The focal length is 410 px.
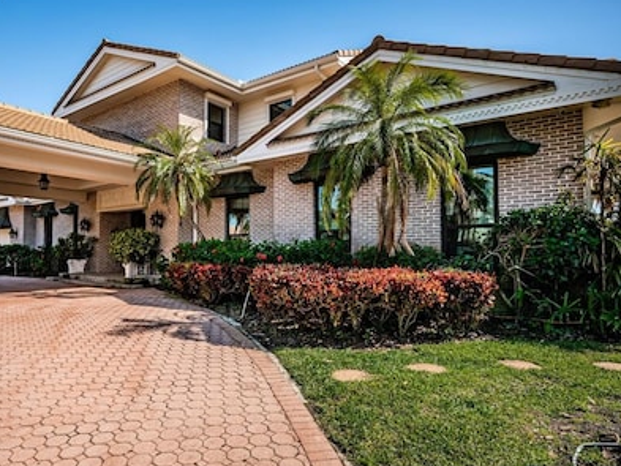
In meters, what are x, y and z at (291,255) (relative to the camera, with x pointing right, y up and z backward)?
(-0.55, -0.56, -10.62)

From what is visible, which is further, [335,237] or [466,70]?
[335,237]

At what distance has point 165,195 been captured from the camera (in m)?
11.3

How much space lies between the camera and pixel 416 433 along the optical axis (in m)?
3.58

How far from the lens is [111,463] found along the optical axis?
115 inches

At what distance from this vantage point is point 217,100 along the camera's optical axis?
1557 cm

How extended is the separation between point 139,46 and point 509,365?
15130 mm

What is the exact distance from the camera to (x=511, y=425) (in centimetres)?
386

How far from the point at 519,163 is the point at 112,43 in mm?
14640

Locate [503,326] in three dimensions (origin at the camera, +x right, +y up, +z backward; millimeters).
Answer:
(3328, -1642, -7961)

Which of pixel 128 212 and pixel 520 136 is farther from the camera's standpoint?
pixel 128 212

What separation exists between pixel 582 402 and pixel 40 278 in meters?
17.8

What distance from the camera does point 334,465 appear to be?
3113 millimetres

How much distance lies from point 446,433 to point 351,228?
24.9 ft

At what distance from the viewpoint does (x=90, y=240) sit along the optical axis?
15610mm

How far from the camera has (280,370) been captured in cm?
528

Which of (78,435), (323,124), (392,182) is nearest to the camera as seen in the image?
(78,435)

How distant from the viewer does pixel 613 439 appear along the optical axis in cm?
370

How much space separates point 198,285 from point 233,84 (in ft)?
28.4

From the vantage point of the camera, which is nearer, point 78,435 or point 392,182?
point 78,435

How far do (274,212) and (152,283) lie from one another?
493 centimetres

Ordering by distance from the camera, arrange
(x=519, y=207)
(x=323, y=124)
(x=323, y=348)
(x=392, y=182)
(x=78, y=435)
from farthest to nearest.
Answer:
(x=323, y=124)
(x=519, y=207)
(x=392, y=182)
(x=323, y=348)
(x=78, y=435)

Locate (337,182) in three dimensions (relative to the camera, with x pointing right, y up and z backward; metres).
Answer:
(0.46, 0.98, -8.03)
